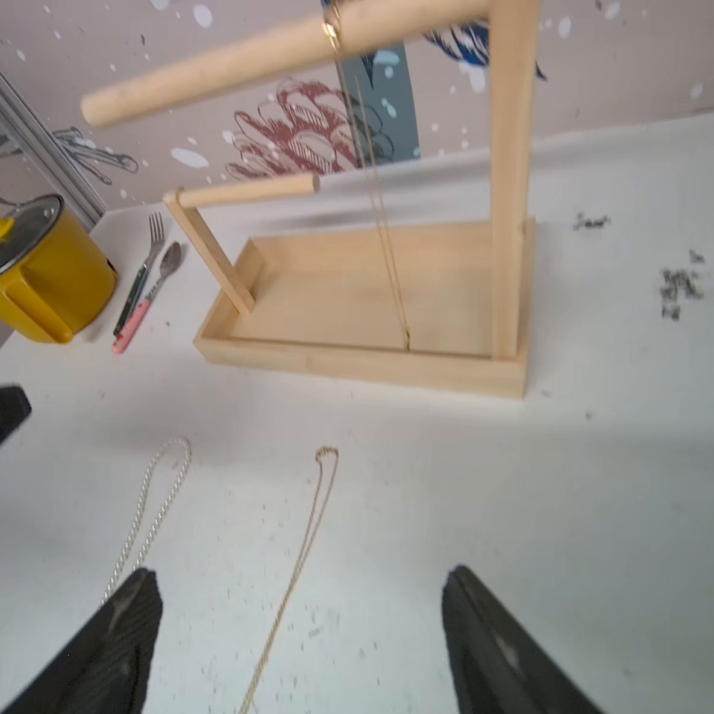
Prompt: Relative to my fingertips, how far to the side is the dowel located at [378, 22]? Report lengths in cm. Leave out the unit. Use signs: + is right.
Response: 2.9

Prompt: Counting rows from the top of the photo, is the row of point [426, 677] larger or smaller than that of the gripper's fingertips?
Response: Larger.

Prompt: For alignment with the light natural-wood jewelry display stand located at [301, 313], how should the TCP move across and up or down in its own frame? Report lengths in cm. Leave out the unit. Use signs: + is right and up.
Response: [-0.2, -6.9]

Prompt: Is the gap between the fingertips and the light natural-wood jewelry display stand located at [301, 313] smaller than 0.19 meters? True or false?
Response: False.

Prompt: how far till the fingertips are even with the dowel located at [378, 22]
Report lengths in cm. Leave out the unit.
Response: 13.5

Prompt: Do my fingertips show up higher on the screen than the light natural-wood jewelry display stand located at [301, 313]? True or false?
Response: False.

